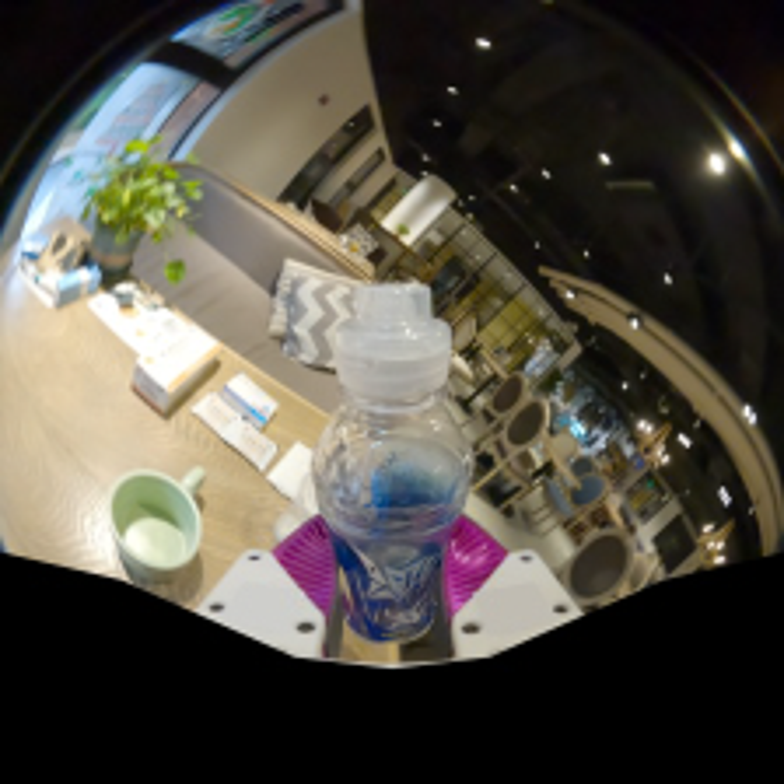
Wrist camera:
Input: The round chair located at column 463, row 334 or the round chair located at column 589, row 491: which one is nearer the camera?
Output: the round chair located at column 589, row 491
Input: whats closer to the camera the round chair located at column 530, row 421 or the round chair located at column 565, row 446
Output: the round chair located at column 530, row 421
